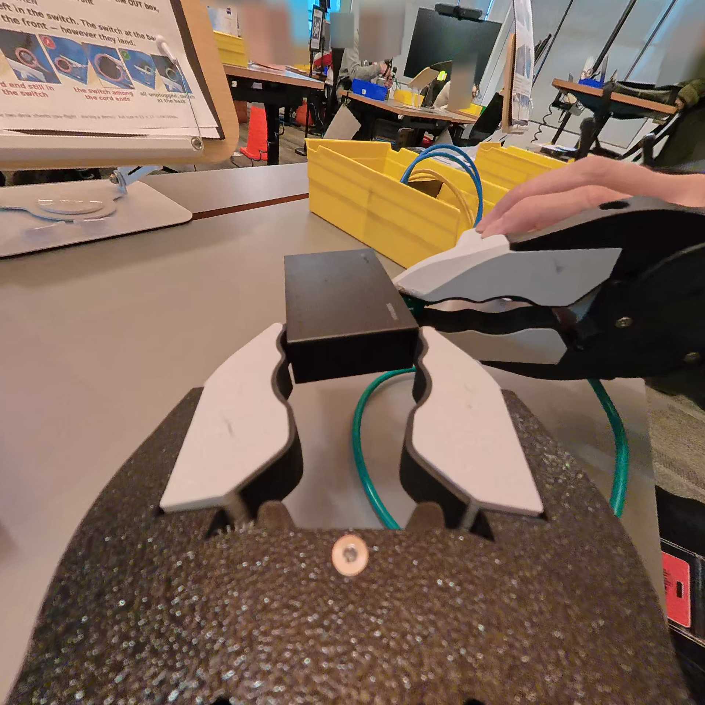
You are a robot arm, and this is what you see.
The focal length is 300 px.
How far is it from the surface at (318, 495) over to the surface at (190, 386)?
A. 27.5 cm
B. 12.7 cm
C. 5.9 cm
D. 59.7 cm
B
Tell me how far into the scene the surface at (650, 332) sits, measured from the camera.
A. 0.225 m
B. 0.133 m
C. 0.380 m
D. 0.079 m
B
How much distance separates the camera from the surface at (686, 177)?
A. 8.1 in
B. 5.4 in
B
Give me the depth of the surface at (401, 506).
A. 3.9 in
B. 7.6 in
B
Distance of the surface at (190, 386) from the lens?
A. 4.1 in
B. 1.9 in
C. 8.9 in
C
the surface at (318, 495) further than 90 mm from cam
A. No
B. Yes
B
